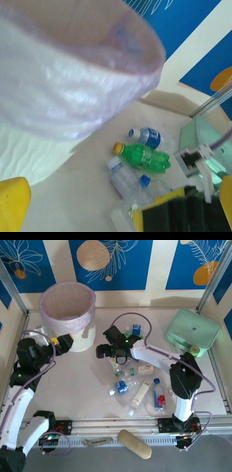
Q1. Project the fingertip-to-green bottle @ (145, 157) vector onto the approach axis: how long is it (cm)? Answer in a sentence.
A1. Along where the gripper points, the separation between its tips and the green bottle @ (145, 157) is 32.3 centimeters.

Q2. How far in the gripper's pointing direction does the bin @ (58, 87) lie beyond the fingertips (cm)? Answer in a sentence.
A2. Ignoring sideways offset, the bin @ (58, 87) is ahead of the fingertips along the gripper's axis by 6.6 centimeters.

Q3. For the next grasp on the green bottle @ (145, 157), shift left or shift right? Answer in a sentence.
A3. Aligning the TCP with the green bottle @ (145, 157) requires a shift to the right.

